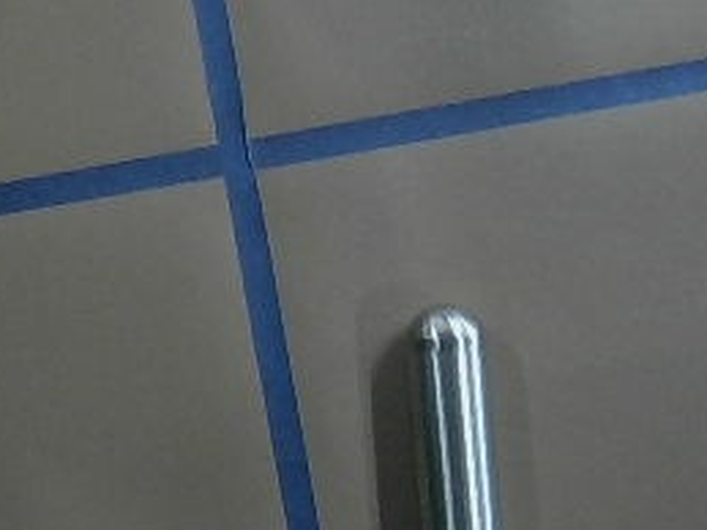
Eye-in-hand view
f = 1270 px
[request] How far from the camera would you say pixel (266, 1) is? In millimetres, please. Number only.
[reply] 379
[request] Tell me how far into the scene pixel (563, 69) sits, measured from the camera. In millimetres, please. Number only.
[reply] 385
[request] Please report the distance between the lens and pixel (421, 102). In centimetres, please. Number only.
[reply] 38.4
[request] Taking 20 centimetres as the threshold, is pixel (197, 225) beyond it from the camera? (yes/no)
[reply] Yes
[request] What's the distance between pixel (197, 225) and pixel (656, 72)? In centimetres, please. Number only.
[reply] 14.6
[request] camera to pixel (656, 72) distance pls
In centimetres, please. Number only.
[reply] 38.7
